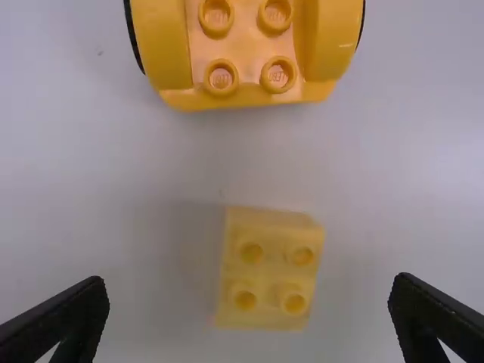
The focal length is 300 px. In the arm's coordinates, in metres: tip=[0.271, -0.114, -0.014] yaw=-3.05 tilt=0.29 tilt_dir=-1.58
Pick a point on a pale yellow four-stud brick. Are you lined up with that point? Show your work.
Pale yellow four-stud brick: pixel (268, 270)
Spot straight below the gripper: (249, 290)
Error right in the picture ≈ 0.007 m
Error up in the picture ≈ 0.006 m
Picture right, in the arm's axes = (cos(yaw), sin(yaw)) = (cos(-3.05), sin(-3.05)) = (-0.996, -0.091)
Picture up, in the arm's axes = (-sin(yaw), cos(yaw)) = (0.091, -0.996)
Move = error right * picture right + error up * picture up = 0.007 * (-0.996, -0.091) + 0.006 * (0.091, -0.996) = (-0.006, -0.007) m
Target = tip + move = (0.271, -0.114) + (-0.006, -0.007) = (0.265, -0.121) m
Distance to move = sqrt((-0.006)^2 + (-0.007)^2) = 0.009 m
Lined up (within 0.02 m)? 0.009 < 0.02, so yes
